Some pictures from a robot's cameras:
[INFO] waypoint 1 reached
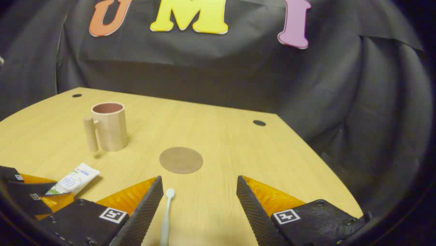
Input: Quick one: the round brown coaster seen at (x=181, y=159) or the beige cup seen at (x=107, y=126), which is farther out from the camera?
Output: round brown coaster
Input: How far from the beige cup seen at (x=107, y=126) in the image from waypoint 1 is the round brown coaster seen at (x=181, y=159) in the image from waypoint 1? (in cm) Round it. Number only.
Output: 17
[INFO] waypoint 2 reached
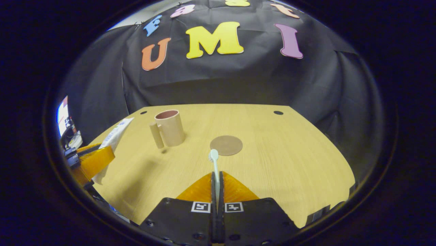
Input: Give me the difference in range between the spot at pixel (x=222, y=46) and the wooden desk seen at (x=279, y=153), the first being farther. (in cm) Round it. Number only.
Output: 24
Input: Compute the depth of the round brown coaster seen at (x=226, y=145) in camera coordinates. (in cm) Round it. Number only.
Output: 30
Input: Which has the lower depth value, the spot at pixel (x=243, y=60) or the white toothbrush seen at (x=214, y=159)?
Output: white toothbrush seen at (x=214, y=159)
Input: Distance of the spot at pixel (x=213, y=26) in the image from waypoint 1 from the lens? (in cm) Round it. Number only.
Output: 53
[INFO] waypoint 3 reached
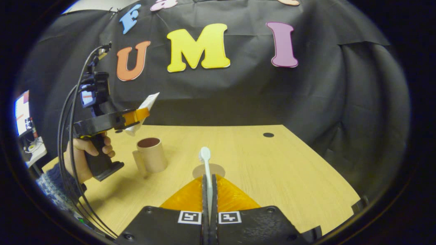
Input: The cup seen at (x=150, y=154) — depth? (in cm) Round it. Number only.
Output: 31
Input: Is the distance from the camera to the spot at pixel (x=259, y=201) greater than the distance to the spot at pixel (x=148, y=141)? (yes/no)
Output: no
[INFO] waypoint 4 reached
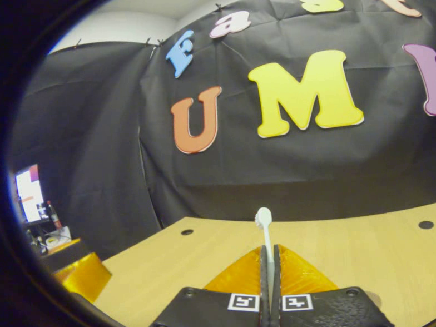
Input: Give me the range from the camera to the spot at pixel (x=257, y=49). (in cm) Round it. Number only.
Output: 59
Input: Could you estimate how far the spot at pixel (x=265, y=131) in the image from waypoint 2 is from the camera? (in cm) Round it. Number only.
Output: 35
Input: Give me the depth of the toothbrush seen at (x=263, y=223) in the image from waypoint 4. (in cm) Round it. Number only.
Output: 16
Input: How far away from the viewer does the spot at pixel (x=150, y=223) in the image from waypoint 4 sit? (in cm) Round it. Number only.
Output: 99
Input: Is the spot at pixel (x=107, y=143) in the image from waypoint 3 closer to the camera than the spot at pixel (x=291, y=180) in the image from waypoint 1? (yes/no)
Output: yes
